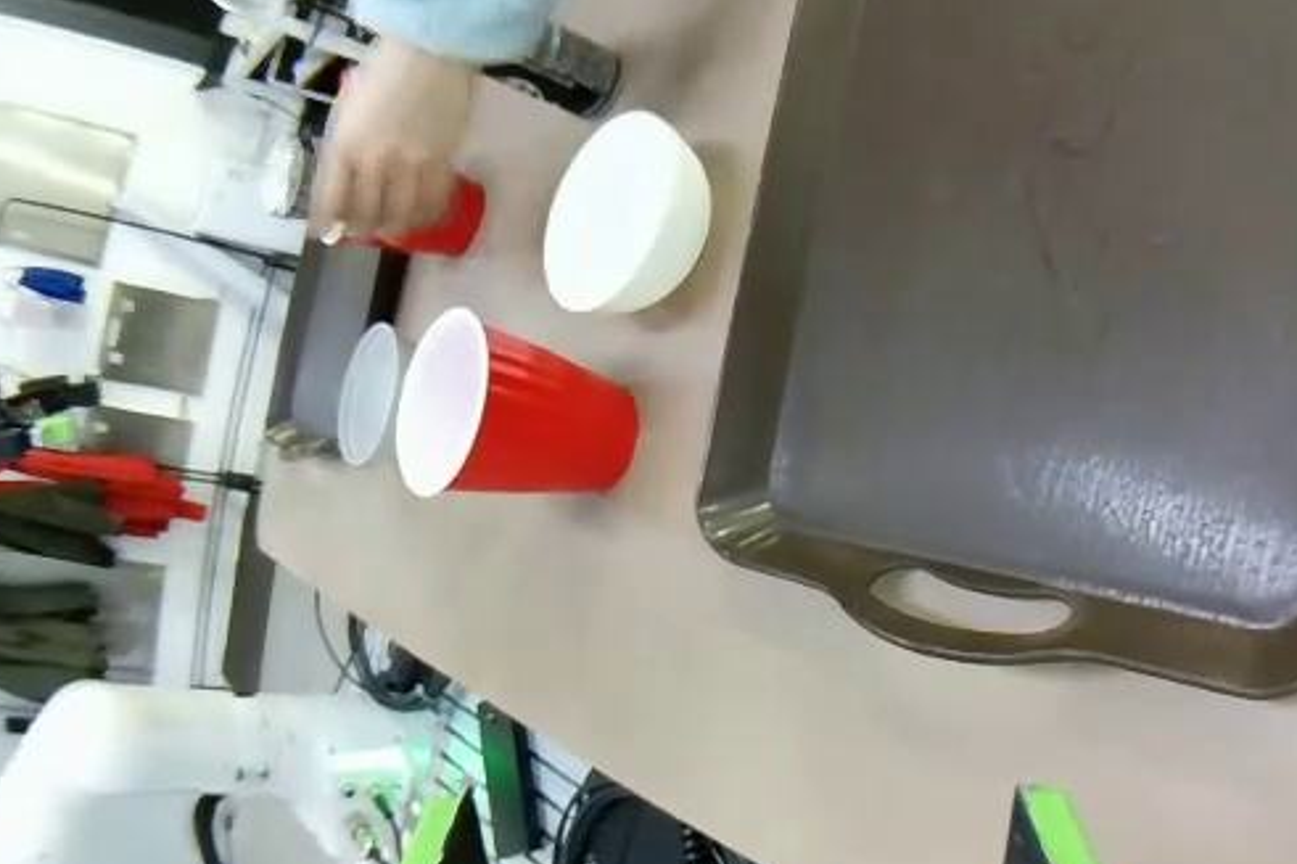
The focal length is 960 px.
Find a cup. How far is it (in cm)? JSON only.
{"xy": [497, 416], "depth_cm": 45.7}
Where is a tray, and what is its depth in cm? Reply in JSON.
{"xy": [1055, 352], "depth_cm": 34.1}
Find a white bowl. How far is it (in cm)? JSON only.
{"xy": [632, 204], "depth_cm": 48.8}
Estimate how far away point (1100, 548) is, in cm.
32.1
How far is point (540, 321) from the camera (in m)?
0.635
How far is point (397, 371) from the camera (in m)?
0.740
